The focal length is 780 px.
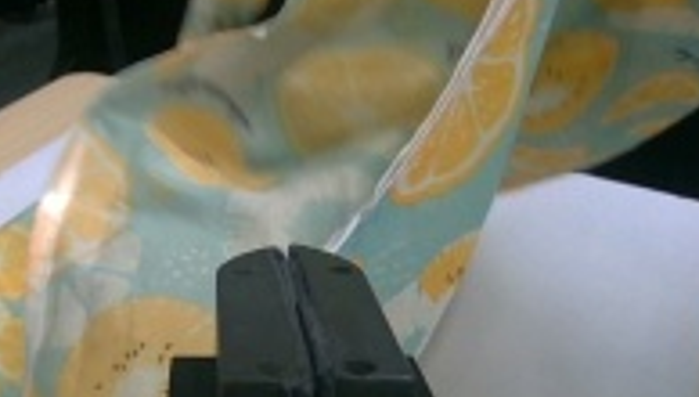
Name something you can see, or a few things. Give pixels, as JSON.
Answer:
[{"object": "bag", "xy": [315, 84]}]

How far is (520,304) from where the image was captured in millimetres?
418

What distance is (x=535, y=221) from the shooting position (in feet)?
1.591

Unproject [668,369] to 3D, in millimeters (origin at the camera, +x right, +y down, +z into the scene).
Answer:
(147, 81, 391)

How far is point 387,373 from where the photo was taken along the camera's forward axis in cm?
7.7

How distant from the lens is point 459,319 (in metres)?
0.401

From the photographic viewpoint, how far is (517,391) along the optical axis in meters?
0.364

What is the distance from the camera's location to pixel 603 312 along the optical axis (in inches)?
16.59

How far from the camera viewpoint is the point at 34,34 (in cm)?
251.4

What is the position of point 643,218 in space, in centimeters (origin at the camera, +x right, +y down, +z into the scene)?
(17.0, 1.3, 50.0)

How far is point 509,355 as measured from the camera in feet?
1.260
